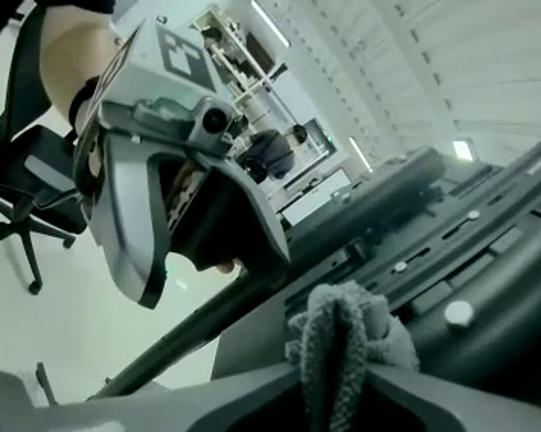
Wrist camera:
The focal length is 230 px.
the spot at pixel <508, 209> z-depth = 0.135 m
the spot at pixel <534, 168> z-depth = 0.138 m
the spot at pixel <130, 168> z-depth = 0.112 m
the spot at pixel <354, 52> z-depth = 2.906 m
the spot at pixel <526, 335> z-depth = 0.052 m
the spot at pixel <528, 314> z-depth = 0.055 m
